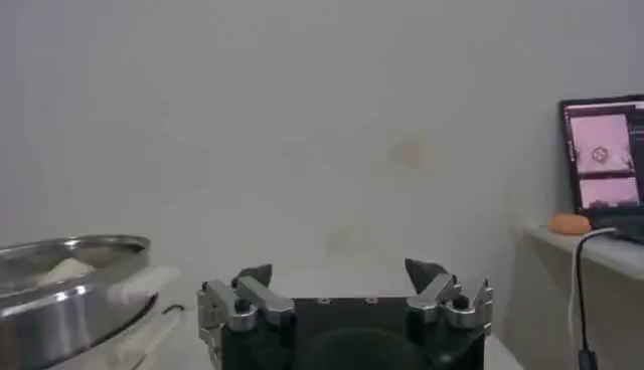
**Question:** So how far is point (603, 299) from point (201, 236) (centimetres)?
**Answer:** Just about 86.5 centimetres.

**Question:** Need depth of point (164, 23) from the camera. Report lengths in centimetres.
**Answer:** Maybe 70.7 centimetres.

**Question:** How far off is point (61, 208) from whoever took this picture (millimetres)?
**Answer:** The camera is 749 millimetres from point (61, 208).

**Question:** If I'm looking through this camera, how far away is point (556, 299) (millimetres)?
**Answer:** Somewhere near 724 millimetres.

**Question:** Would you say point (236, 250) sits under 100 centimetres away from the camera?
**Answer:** yes

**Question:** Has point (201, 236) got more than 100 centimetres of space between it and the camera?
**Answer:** no

